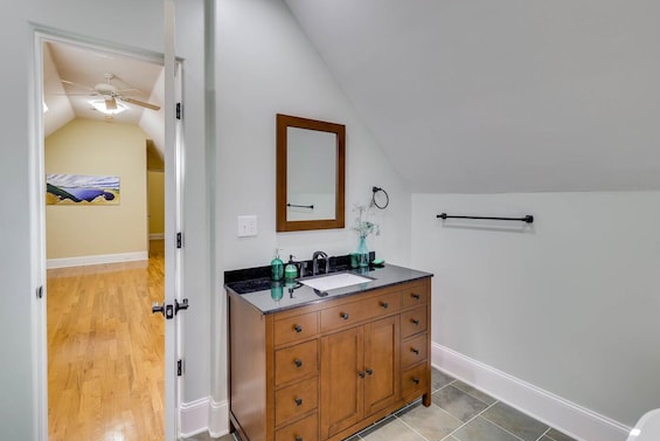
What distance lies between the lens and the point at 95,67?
10.2 feet

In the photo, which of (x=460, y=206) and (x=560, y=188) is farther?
(x=460, y=206)

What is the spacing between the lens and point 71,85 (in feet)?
12.3

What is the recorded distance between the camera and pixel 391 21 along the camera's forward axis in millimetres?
1694

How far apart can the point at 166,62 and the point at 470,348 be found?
2582 mm

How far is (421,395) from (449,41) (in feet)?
6.92

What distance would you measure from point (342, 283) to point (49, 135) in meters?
6.03

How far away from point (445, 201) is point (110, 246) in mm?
6255

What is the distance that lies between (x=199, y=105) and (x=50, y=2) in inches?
29.8

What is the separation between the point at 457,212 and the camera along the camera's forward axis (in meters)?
2.47

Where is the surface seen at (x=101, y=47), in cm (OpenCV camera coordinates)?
(-118, -89, 158)

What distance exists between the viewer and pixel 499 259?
224cm

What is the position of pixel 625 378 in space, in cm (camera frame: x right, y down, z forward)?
(152, 81, 174)

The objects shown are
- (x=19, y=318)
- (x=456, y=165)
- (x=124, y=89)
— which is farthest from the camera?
(x=124, y=89)

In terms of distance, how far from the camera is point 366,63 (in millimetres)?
2008

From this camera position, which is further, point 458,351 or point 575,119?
point 458,351

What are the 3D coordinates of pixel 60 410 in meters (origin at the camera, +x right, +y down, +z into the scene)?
(-1.70, 1.18, 2.00)

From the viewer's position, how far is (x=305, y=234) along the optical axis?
7.13 ft

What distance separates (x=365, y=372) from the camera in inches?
71.1

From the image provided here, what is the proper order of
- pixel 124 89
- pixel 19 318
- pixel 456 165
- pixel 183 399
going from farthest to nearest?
1. pixel 124 89
2. pixel 456 165
3. pixel 183 399
4. pixel 19 318

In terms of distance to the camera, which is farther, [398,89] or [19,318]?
[398,89]

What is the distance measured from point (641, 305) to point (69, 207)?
7431mm

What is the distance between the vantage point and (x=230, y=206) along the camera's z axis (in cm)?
183
